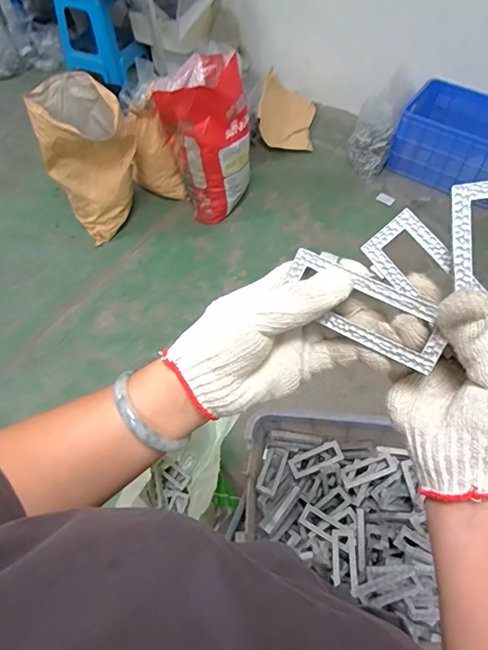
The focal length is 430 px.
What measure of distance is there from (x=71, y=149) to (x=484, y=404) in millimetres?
1618

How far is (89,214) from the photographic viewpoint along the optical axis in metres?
1.733

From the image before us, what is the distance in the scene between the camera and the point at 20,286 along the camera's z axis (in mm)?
1677

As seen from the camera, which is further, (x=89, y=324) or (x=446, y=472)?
(x=89, y=324)

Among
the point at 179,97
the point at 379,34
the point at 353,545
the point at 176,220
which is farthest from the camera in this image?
the point at 379,34

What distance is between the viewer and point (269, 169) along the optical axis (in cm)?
194.1

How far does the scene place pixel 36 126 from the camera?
56.95 inches

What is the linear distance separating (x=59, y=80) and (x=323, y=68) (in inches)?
54.54

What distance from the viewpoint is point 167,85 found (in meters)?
1.604

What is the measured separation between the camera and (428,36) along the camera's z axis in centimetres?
204.2

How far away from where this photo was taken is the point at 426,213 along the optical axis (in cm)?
190.7

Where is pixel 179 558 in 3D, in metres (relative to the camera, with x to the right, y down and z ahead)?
(-0.032, 0.117, 0.217)

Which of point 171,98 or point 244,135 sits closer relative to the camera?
point 171,98

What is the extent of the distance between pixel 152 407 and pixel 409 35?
2.445 metres

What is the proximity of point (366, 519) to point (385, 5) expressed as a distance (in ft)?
7.592

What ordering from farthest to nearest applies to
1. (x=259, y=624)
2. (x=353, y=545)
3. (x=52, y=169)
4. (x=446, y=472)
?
1. (x=52, y=169)
2. (x=353, y=545)
3. (x=446, y=472)
4. (x=259, y=624)

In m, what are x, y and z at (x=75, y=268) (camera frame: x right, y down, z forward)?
(-0.666, -0.224, 1.709)

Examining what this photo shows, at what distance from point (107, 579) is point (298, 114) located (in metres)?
2.427

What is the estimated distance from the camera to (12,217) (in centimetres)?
188.5

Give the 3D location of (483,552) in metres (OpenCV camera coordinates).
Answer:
(0.136, 0.129, 0.246)

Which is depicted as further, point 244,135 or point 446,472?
point 244,135

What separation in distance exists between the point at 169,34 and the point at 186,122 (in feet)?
3.166

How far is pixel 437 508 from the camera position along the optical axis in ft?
0.878
